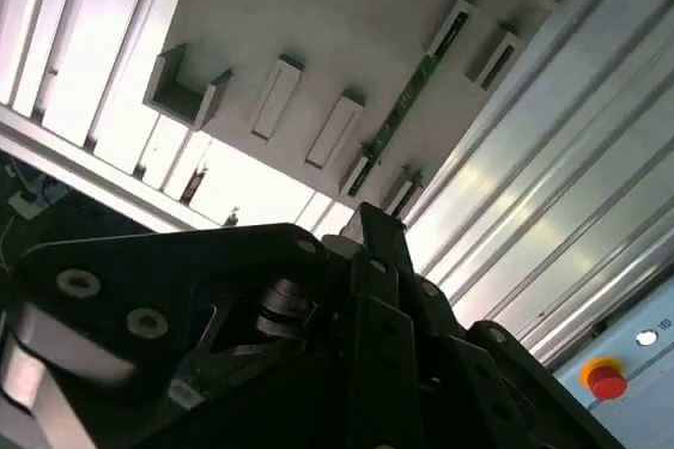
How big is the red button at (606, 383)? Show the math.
Actual span ≈ 2.9 cm
Edge pixels: (598, 366), (614, 397)
Span in pixels = √((614 - 598)² + (397 - 366)²) = 35 px
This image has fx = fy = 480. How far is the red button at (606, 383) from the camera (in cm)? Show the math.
Distance = focal length × actual span / span in pixels = 480 × 2.9 / 35 = 39.8 cm
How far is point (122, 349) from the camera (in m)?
0.068
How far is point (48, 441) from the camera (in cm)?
7.2
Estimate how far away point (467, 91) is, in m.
0.319
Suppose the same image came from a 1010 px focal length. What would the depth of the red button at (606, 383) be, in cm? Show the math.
Distance = focal length × actual span / span in pixels = 1010 × 2.9 / 35 = 83.7 cm
